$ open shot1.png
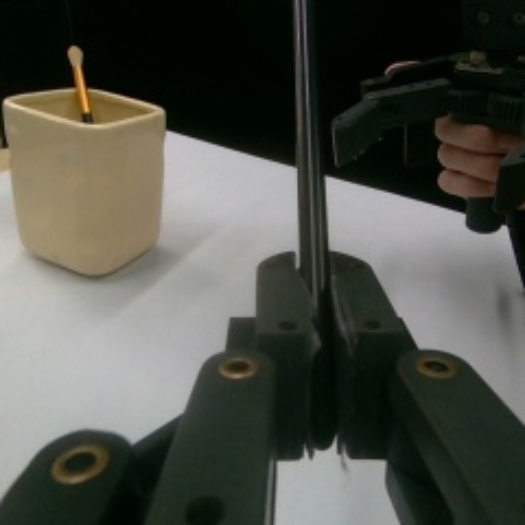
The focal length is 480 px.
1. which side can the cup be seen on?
left
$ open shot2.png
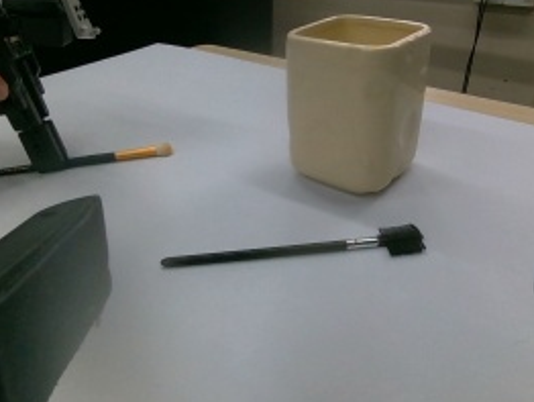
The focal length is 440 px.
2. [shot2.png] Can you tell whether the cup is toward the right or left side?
right
